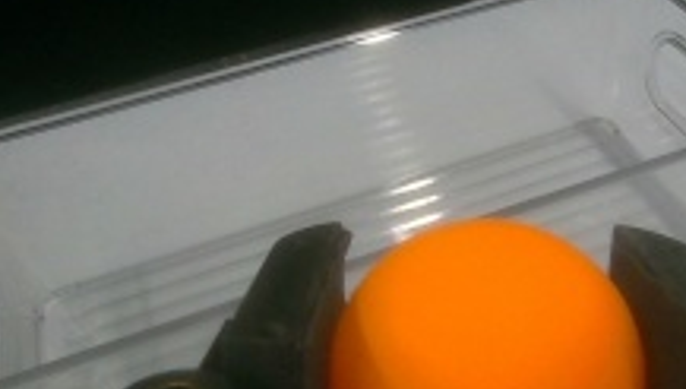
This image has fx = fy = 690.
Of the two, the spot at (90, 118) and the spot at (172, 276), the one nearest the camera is the spot at (90, 118).
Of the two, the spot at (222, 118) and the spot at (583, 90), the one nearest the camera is the spot at (222, 118).
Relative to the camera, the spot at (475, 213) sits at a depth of 0.270 m.
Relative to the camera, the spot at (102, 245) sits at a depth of 0.265 m.
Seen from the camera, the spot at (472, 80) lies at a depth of 0.268 m.
